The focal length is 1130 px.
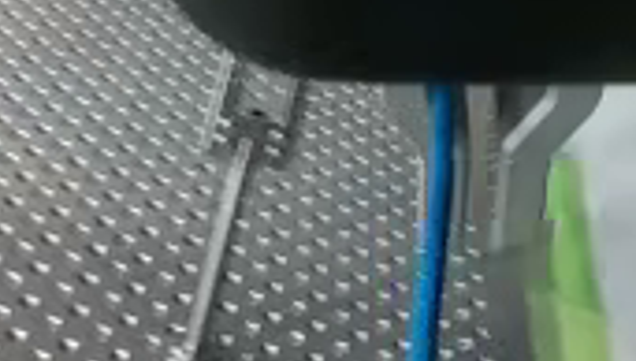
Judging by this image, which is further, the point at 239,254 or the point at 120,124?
the point at 120,124

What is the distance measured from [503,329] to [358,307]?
72mm

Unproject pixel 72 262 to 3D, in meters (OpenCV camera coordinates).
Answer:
(-0.106, 0.036, 0.501)

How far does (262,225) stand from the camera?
0.554 metres

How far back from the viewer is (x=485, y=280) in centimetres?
56.2

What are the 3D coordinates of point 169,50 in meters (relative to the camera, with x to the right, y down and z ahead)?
(-0.086, -0.076, 0.662)

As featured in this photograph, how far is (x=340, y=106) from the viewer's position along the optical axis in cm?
66.1

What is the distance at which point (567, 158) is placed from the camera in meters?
0.687

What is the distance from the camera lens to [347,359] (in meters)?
0.493

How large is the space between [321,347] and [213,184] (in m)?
0.118

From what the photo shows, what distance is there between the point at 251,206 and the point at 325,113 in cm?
11.0

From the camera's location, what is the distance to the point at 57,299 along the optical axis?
0.479 metres

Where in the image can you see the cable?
[433, 318]

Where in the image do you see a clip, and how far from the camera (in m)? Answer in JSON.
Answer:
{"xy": [236, 180], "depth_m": 0.419}

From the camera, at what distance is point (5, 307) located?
1.534 feet

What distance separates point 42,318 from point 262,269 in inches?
4.13

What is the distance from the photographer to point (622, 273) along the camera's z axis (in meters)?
0.606

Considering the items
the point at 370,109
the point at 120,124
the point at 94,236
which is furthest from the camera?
the point at 370,109
